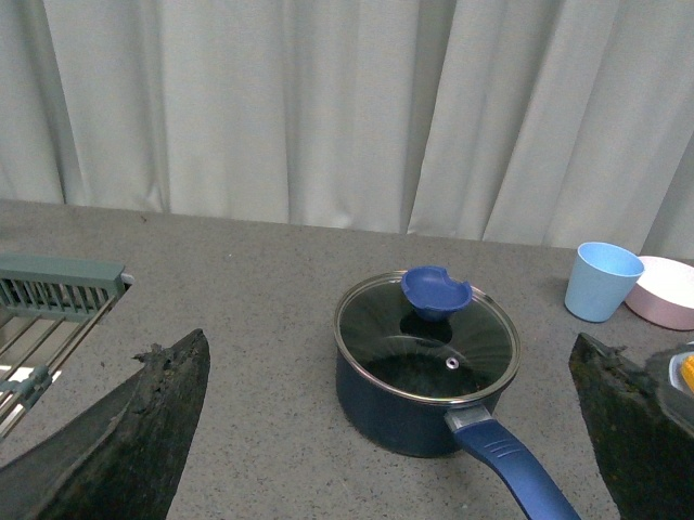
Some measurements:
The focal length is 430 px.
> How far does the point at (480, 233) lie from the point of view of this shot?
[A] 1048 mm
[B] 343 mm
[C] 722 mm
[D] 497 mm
[C]
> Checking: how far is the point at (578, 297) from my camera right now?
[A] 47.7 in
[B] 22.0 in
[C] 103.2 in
[B]
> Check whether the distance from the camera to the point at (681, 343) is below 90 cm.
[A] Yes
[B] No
[A]
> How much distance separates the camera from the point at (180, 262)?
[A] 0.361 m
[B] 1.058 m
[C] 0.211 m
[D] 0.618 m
[D]
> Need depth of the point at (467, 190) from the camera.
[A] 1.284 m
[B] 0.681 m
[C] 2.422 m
[B]
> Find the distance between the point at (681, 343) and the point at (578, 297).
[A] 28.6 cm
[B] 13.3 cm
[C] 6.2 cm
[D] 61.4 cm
[B]
